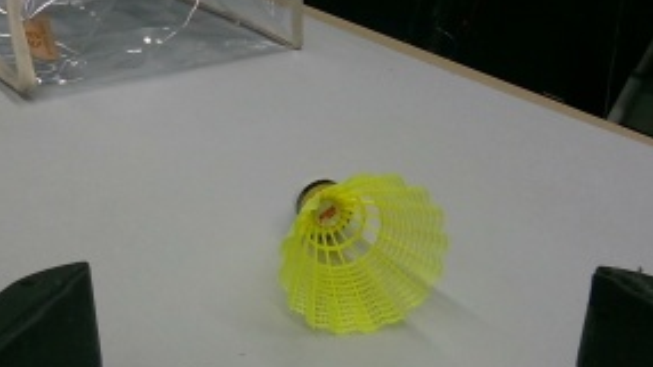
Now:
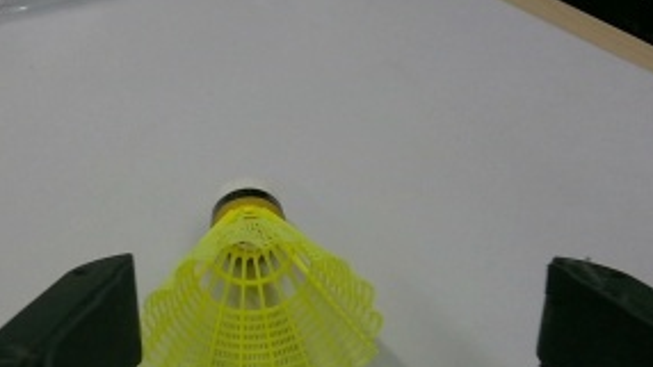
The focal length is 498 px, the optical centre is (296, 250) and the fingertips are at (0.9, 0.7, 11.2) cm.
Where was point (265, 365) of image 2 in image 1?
[354, 300]
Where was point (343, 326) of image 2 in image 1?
[413, 266]
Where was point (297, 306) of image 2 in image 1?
[372, 258]
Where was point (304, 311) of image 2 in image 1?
[379, 260]
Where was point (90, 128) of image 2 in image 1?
[179, 156]
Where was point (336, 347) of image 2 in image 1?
[412, 279]
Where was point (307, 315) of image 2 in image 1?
[381, 263]
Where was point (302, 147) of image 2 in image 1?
[353, 159]
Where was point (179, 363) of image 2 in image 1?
[297, 290]
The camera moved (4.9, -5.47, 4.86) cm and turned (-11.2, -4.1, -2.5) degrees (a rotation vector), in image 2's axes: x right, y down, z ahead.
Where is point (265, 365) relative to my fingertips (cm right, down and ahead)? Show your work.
Match in image 1: (354, 300)
Lens distortion: small
Without the rotation = (354, 300) rotated by (11.2, 4.1, 2.5) degrees = (390, 206)
Parallax in y = 206 - 365 = -159 px
Pixels from centre = 206 - 250 = -44 px
Depth = (focal length * move down - pixels from centre * move ahead) / parallax = (498 * (-5.47) - (-44) * 4.86) / (-159) = (-2724.06 - (-213.84)) / (-159) = -2510.22 / (-159) = 15.8 cm
Right of the camera = (x - centre x) * depth / focal length = (265 - 296) * 15.8 / 498 = -1.0 cm
Down from the camera = (y - centre y) * depth / focal length = (365 - 250) * 15.8 / 498 = 3.6 cm
From the fingertips = (right, down, depth) - fingertips = (-1.0, 3.6, 15.8) - (0.9, 0.7, 11.2) = (-1.9, 2.9, 4.6) cm
Would closing now pinch that exact spot? no
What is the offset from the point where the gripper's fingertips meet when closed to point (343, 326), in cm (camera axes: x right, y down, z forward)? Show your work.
Match in image 1: (413, 266)
Lens distortion: small
Without the rotation = (413, 266) rotated by (11.2, 4.1, 2.5) degrees = (454, 173)
Parallax in y = 173 - 326 = -153 px
Pixels from centre = 173 - 250 = -77 px
Depth = (focal length * move down - pixels from centre * move ahead) / parallax = (498 * (-5.47) - (-77) * 4.86) / (-153) = (-2724.06 - (-374.22)) / (-153) = -2349.84 / (-153) = 15.4 cm
Right of the camera = (x - centre x) * depth / focal length = (343 - 296) * 15.4 / 498 = 1.5 cm
Down from the camera = (y - centre y) * depth / focal length = (326 - 250) * 15.4 / 498 = 2.4 cm
From the fingertips = (right, down, depth) - fingertips = (1.5, 2.4, 15.4) - (0.9, 0.7, 11.2) = (0.6, 1.7, 4.2) cm
Would closing now pinch that exact spot? no
